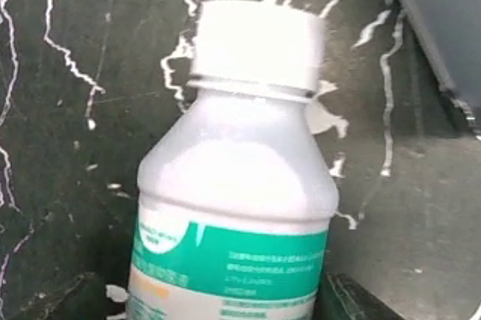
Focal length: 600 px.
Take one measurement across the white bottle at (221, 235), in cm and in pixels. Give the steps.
Physical size ≈ 4.1 cm
Endpoints: (137, 226), (325, 246)
Size in the image = √((325 − 137)² + (246 − 226)²) = 189 px
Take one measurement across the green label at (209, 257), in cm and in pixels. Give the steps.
Physical size ≈ 4.1 cm
Endpoints: (133, 250), (320, 268)
Size in the image = √((320 − 133)² + (268 − 250)²) = 188 px
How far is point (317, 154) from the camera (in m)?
0.128
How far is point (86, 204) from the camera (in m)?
0.165
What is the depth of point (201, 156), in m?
0.119
